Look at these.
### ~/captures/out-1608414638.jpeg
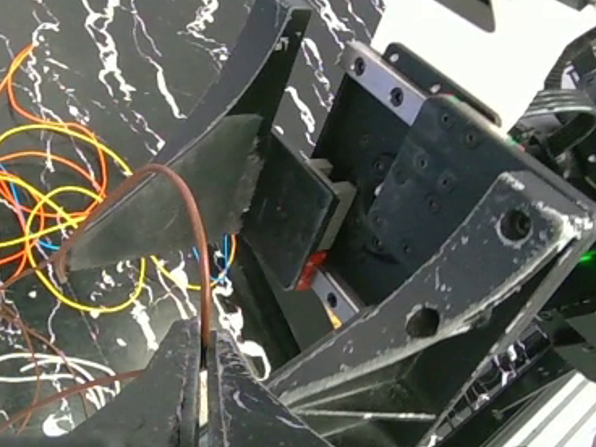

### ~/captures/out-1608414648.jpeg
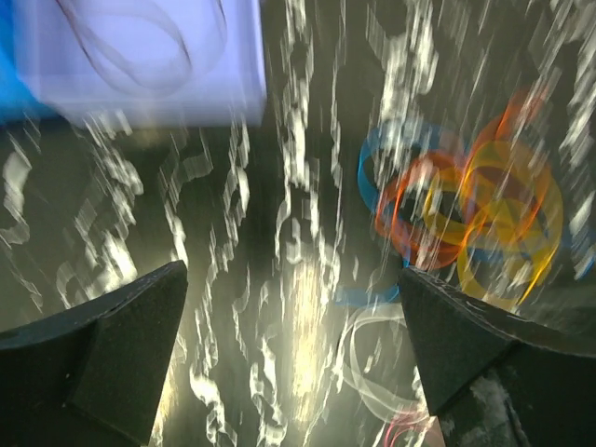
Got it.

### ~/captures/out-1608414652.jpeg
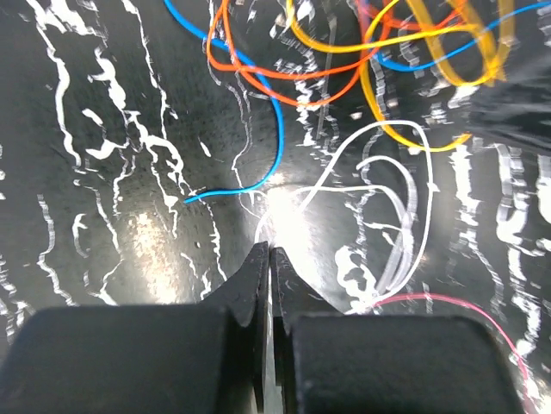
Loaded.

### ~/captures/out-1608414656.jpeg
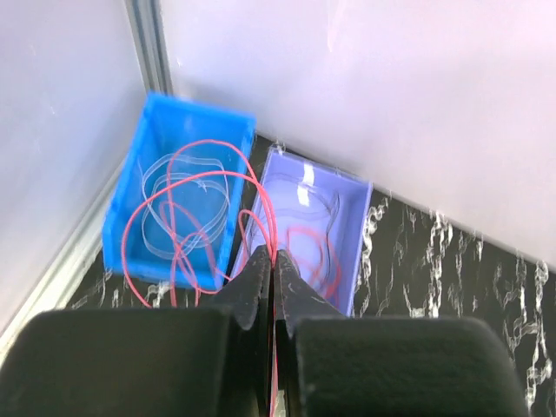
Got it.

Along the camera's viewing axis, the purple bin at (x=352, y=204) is 22in out.
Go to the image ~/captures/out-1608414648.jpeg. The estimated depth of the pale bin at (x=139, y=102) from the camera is 11in.
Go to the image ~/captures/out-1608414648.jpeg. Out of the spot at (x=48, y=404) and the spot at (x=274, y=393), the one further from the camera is the spot at (x=274, y=393).
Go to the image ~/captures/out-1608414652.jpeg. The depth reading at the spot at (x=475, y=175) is 10in.
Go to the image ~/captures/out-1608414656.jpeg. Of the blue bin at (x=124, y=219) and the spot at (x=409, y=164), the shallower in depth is the blue bin at (x=124, y=219).
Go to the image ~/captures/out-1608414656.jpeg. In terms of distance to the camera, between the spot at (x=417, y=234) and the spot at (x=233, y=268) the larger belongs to the spot at (x=417, y=234).
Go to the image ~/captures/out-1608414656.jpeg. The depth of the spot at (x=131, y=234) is 19in.
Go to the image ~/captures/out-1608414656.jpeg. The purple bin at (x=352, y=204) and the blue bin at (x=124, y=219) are 14in apart.
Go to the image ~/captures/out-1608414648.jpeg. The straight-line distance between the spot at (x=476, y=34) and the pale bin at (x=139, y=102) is 14in.
